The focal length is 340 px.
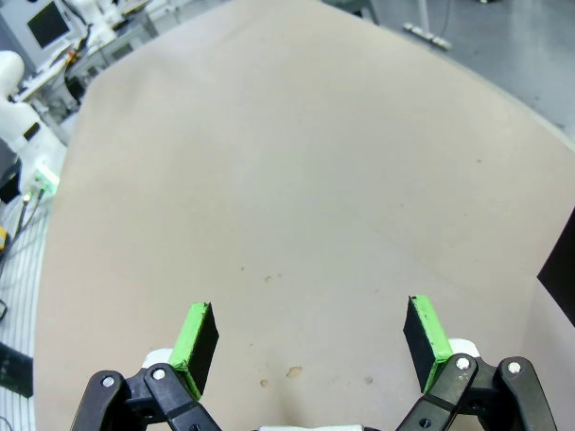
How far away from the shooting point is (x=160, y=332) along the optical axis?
10.55 inches

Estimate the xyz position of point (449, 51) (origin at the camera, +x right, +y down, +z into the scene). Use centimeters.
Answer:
(106.4, -108.4, 191.3)

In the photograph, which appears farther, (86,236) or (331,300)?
(86,236)

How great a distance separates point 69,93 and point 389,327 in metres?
2.43

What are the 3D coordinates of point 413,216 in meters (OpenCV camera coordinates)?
(0.101, 0.001, 0.262)

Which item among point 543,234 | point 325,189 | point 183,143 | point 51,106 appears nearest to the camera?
point 543,234

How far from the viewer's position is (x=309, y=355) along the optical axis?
0.22 meters

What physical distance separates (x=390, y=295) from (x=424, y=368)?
13.1 centimetres

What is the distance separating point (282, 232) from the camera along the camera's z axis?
293 mm

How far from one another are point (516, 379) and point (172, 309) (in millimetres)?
265

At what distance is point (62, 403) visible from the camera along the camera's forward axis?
24.7cm

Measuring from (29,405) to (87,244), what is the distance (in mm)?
353

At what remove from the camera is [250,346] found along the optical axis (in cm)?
23.8

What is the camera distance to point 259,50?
1.793 ft

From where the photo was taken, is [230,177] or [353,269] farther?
[230,177]

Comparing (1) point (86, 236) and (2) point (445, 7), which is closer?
(1) point (86, 236)

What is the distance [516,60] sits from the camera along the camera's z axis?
1696 millimetres

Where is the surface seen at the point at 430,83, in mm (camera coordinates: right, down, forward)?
(166, -154, 357)

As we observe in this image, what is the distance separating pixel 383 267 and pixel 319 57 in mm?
351

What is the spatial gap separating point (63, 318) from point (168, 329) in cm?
15.6

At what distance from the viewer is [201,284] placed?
11.24 inches

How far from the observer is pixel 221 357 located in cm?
23.9

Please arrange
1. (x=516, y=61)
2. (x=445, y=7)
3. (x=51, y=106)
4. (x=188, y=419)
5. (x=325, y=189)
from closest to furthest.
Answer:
(x=188, y=419) < (x=325, y=189) < (x=516, y=61) < (x=51, y=106) < (x=445, y=7)
